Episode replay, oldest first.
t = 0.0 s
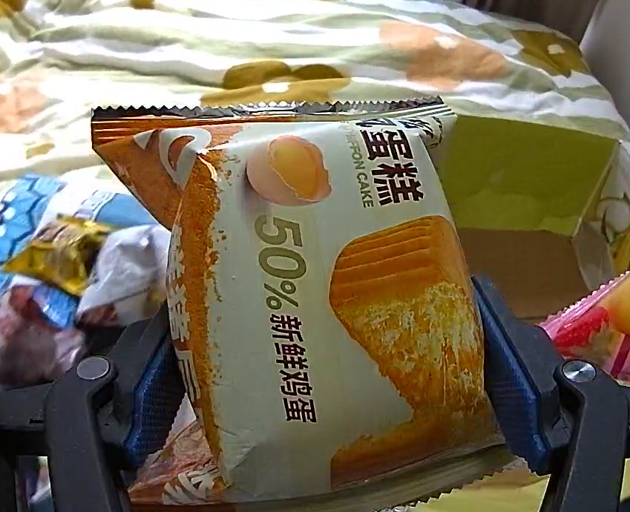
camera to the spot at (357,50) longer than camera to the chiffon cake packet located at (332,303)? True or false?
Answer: True.
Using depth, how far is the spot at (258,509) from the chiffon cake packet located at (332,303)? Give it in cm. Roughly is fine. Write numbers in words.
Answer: Five centimetres.
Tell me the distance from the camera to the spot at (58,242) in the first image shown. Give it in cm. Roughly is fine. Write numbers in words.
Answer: Thirty-three centimetres.
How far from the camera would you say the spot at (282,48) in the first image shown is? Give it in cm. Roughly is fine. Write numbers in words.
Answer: Eighty-seven centimetres.
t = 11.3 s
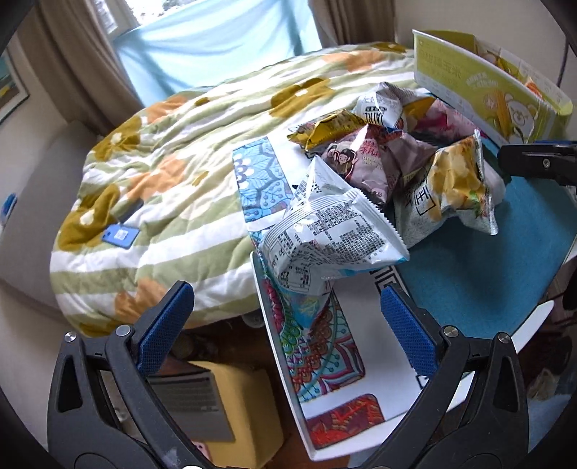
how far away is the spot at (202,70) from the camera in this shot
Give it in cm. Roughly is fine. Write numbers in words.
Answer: One hundred two centimetres.
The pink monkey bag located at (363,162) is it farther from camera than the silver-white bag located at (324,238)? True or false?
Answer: True.
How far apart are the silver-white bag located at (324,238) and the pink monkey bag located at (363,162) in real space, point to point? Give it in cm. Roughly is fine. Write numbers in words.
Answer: Eight centimetres.
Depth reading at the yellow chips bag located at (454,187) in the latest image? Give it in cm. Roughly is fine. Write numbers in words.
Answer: Fourteen centimetres.
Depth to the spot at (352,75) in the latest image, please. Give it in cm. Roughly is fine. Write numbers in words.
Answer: Seventy-three centimetres.
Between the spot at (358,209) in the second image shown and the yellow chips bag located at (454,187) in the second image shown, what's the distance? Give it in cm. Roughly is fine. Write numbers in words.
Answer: Nine centimetres.
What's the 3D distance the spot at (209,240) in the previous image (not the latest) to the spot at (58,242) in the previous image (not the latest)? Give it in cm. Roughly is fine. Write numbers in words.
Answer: Thirty centimetres.
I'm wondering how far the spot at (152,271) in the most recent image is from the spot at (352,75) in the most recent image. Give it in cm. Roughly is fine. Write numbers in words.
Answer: Ninety-seven centimetres.
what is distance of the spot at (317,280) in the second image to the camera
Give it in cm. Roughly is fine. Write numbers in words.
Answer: Fifteen centimetres.
